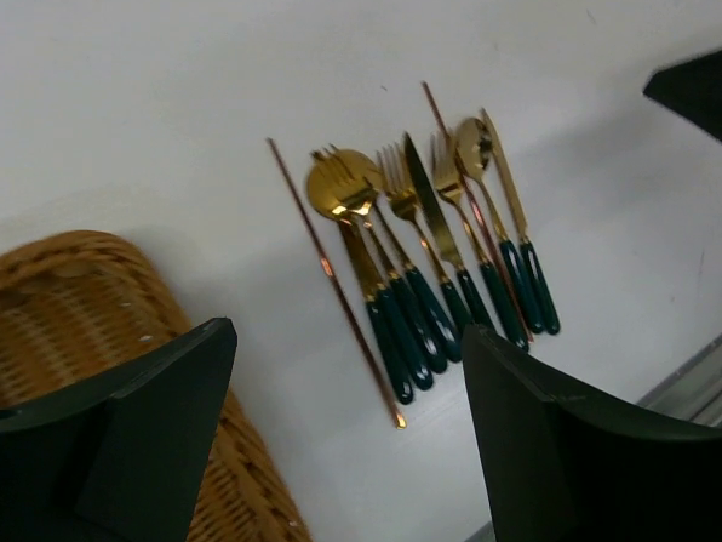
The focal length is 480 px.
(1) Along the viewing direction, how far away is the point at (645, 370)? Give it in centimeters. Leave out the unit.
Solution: 43.4
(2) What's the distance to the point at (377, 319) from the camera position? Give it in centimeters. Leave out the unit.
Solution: 34.6
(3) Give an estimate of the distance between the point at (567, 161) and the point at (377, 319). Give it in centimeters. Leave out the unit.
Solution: 23.3
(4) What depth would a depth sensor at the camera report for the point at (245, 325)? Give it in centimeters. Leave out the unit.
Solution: 32.3
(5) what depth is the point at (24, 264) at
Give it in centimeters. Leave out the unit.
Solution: 23.6
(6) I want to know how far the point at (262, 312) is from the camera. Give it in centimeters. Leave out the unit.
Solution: 32.7
